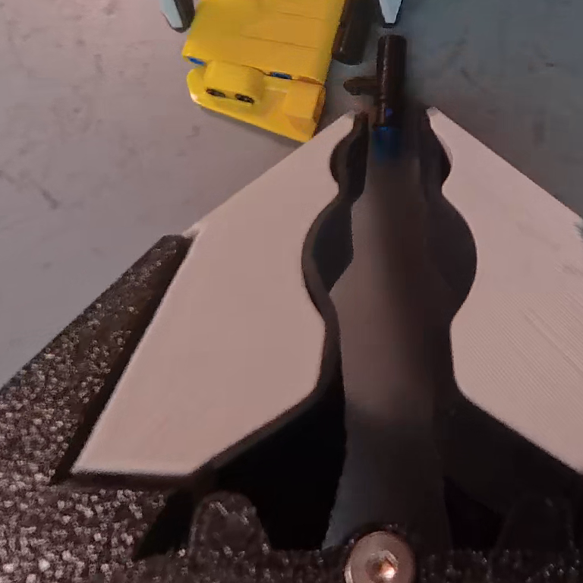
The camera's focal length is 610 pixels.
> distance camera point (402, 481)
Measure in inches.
5.7
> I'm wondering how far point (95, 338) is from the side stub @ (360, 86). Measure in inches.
3.7
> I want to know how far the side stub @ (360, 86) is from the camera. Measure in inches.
5.8
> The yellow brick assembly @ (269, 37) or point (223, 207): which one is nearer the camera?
point (223, 207)
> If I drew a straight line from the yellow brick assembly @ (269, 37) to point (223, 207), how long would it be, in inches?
2.6
